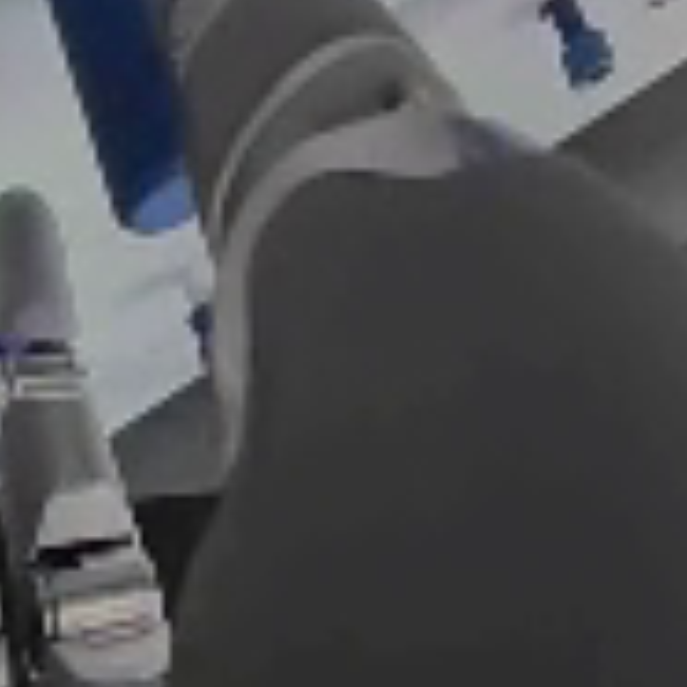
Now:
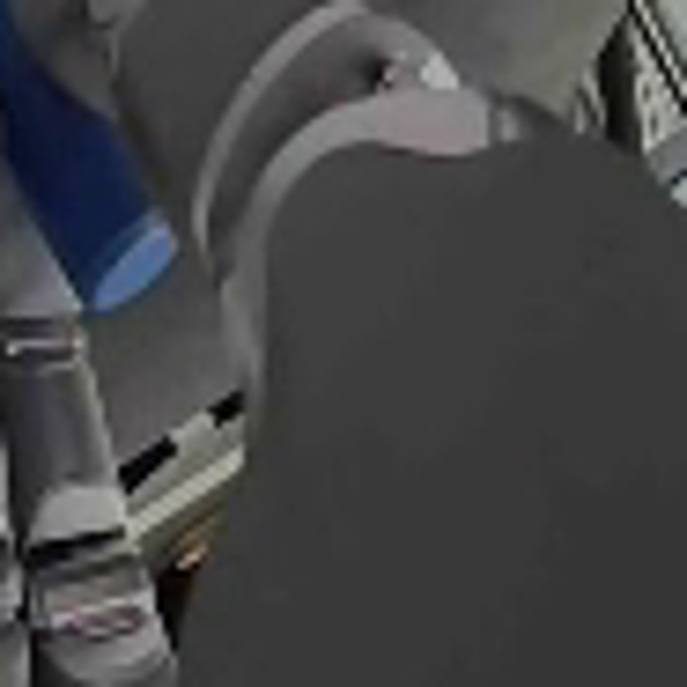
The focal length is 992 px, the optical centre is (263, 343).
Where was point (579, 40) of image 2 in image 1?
out of view
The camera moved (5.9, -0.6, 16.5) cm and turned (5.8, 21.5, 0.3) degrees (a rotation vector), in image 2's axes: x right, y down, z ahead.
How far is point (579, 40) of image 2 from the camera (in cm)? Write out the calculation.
Same point in image 1: out of view, so can't triangulate
Depth by eye ≈ 42.1 cm
